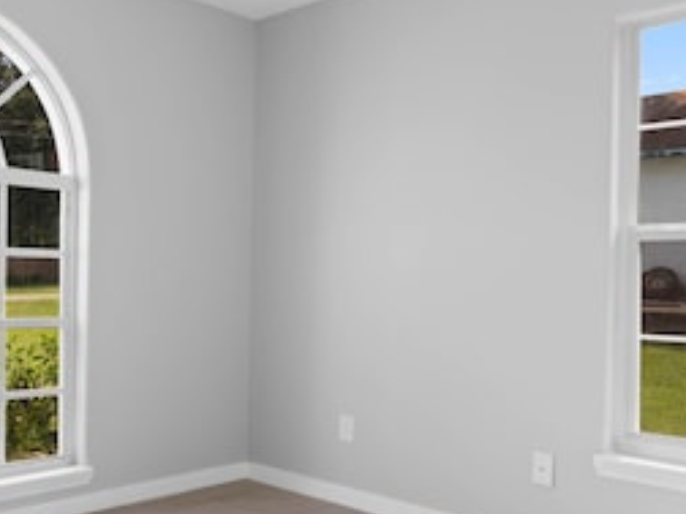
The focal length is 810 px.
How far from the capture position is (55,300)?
3.72 meters

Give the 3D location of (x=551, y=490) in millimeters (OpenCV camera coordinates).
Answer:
(820, 954, 3401)

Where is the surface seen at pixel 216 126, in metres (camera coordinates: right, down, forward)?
(-0.70, -0.70, 4.33)

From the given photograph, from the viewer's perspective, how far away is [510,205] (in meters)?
3.57

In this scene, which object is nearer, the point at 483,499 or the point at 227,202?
the point at 483,499

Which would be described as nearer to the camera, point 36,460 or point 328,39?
point 36,460

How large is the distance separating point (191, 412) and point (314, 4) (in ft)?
7.36

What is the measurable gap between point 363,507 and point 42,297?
1.87 metres

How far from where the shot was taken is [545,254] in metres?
3.47

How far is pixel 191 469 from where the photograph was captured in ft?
13.7

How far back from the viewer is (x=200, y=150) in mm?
4235

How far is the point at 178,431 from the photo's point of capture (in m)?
4.10

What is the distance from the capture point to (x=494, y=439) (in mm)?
3570

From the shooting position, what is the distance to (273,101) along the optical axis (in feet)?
14.6

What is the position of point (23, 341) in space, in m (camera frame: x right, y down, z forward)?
(-1.53, 0.40, 3.65)

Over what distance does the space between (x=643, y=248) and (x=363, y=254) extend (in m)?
1.28

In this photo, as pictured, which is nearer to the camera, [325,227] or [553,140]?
[553,140]

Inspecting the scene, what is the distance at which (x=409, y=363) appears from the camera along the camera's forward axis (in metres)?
3.87

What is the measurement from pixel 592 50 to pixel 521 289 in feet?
3.24

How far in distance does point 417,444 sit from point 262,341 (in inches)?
43.3

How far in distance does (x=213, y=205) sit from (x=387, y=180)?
97 centimetres
